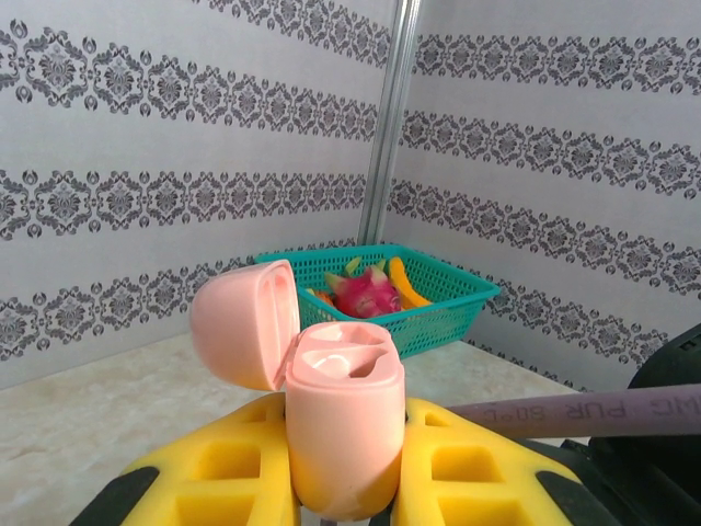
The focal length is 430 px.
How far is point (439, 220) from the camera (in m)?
0.839
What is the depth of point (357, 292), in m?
0.668
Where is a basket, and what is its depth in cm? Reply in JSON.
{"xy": [446, 312], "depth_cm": 65.1}
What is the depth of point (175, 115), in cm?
52.9
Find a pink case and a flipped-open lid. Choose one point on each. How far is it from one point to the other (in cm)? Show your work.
Pink case: pixel (342, 369), depth ~ 7.6 cm
Flipped-open lid: pixel (244, 318), depth ~ 7.9 cm
Difference in the image plane ~ 2.0 cm
Depth difference = 7.9 - 7.6 = 0.3 cm
Straight-line distance = sqrt(difference in the image plane**2 + depth difference**2) = sqrt(2.0**2 + 0.3**2) = 2.0 cm
